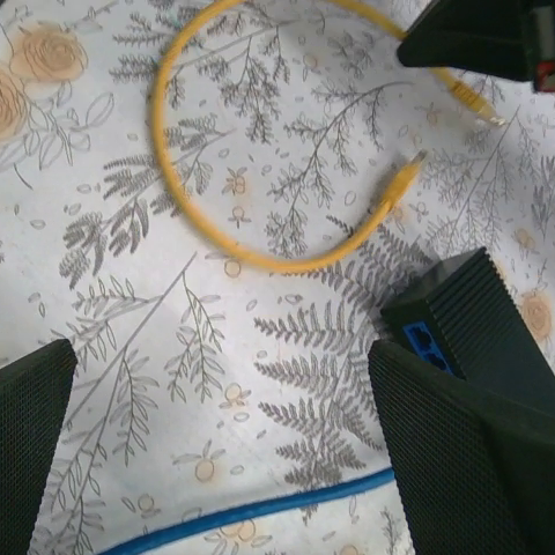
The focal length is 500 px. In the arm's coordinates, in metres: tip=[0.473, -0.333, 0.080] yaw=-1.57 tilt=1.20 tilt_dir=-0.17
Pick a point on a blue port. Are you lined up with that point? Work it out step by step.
Blue port: at (420, 330)
Going straight down, the gripper lands at: (162, 368)
Error right in the picture ≈ 0.122 m
Error up in the picture ≈ 0.022 m
Picture right, in the arm's axes = (cos(yaw), sin(yaw)) = (cos(-1.57), sin(-1.57)) = (0.001, -1.000)
Picture up, in the arm's axes = (-sin(yaw), cos(yaw)) = (1.000, 0.001)
Move = error right · picture right + error up · picture up = 0.122 · (0.001, -1.000) + 0.022 · (1.000, 0.001) = (0.022, -0.122) m
Target = tip + move = (0.473, -0.333) + (0.022, -0.122) = (0.495, -0.455) m
Length of the move = √(0.022² + (-0.122)²) = 0.124 m
Lined up (within 0.02 m)? 0.124 ≥ 0.02, so no
